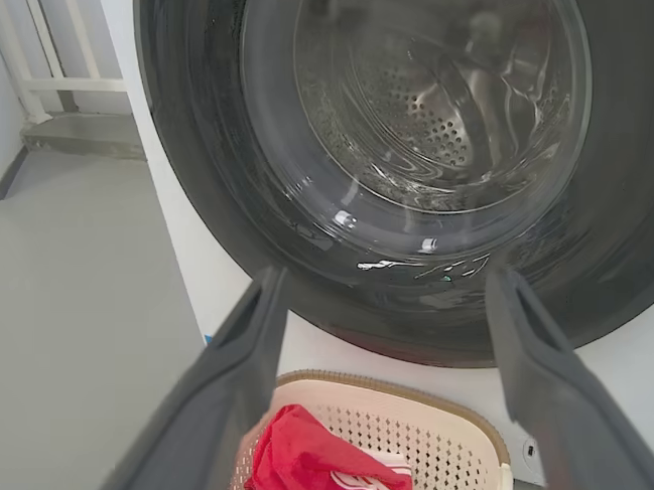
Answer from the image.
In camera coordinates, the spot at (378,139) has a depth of 429 mm.
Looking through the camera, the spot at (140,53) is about 424 mm away.
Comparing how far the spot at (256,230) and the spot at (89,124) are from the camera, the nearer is the spot at (256,230).
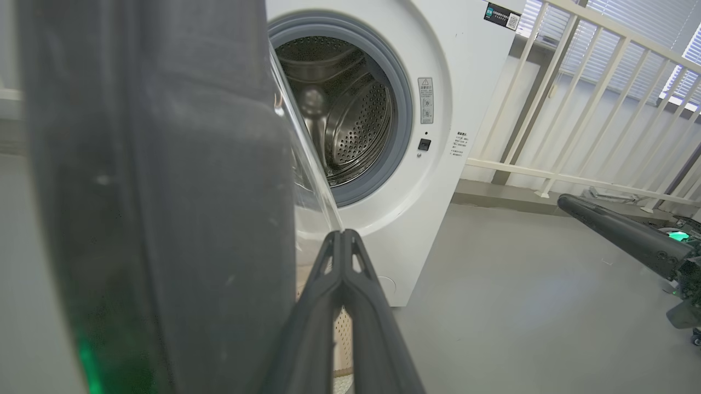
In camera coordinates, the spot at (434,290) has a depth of 803 mm.
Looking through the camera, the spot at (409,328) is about 666 mm away.
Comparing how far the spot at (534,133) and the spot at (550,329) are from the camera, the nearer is the spot at (550,329).
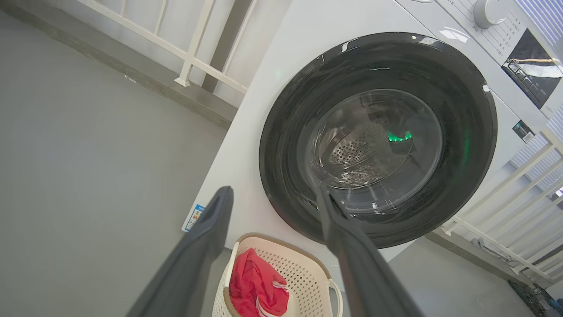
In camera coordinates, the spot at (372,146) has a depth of 487 mm.
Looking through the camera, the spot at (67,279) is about 365 mm away.
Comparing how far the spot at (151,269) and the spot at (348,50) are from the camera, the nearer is the spot at (348,50).
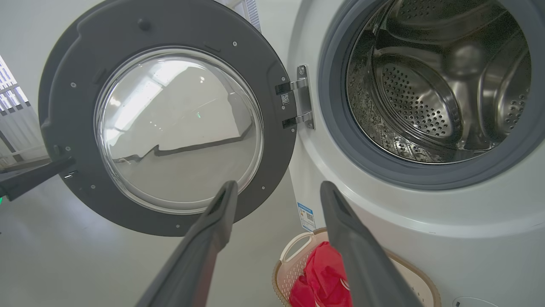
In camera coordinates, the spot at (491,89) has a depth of 442 mm.
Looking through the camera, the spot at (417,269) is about 384 mm away.
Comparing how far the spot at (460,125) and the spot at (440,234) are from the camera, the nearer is the spot at (440,234).
